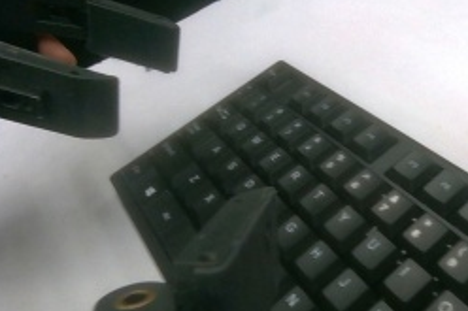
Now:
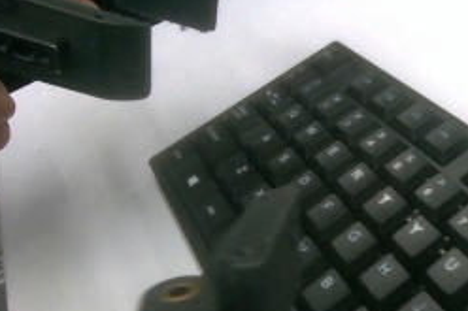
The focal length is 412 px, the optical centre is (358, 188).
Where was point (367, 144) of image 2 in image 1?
[304, 148]
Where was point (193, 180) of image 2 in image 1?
[150, 191]
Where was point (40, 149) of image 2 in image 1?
[6, 175]
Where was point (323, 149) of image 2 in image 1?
[266, 156]
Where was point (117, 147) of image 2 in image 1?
[81, 168]
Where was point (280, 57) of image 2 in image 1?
[233, 78]
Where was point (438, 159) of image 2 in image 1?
[365, 157]
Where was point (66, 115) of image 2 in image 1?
[31, 142]
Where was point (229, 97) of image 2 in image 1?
[186, 116]
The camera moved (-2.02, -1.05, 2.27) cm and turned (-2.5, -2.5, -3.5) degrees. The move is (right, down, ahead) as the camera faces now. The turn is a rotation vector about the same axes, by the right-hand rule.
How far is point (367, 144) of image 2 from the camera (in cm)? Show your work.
Same point in image 1: (304, 148)
Lens distortion: small
Without the rotation = (304, 148) rotated by (2.5, 2.5, 3.5) degrees = (325, 127)
Parallax in x = 325 - 367 = -42 px
Pixels from centre = 325 - 358 = -33 px
Depth = (focal length × move right - pixels from centre × move ahead) / parallax = (412 × (-2.02) - (-33) × 2.27) / (-42) = (-832.24 - (-74.91)) / (-42) = -757.33 / (-42) = 18.0 cm
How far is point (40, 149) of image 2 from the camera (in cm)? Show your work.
Same point in image 1: (6, 175)
Lens distortion: small
Without the rotation = (6, 175) rotated by (2.5, 2.5, 3.5) degrees = (37, 137)
Parallax in y = 137 - 149 = -12 px
Pixels from centre = 137 - 188 = -51 px
Depth = (focal length × move down - pixels from centre × move ahead) / parallax = (412 × (-1.05) - (-51) × 2.27) / (-12) = (-432.6 - (-115.77)) / (-12) = -316.83 / (-12) = 26.4 cm
